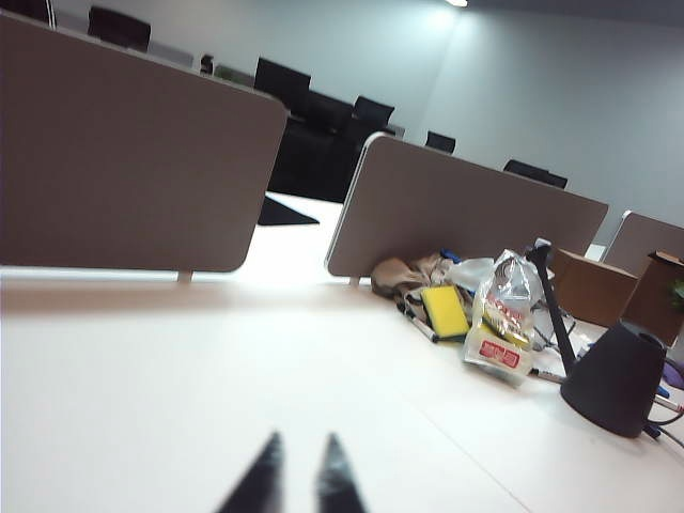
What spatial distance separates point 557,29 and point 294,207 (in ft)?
10.935

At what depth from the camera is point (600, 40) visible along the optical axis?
3.634 m

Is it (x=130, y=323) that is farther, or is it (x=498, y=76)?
(x=498, y=76)

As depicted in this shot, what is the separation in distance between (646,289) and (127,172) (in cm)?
161.4

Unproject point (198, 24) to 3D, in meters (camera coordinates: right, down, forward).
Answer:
(-1.138, -1.742, 3.633)

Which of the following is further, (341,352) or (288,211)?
(288,211)

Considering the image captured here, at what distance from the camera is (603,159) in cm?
354.3

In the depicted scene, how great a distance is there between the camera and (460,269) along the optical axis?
1.039 meters

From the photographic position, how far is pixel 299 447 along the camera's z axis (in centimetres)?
55.0

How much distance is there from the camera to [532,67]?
401.6cm

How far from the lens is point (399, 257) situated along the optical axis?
3.742 ft

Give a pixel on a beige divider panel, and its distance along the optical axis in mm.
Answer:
(129, 160), 690 mm

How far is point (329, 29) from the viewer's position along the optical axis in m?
4.136

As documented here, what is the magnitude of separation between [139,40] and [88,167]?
2.617 m

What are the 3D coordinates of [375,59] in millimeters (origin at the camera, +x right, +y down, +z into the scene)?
(224, -1810, 4434)

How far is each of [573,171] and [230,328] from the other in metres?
3.565

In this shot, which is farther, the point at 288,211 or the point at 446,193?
the point at 288,211

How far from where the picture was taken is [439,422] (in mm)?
695
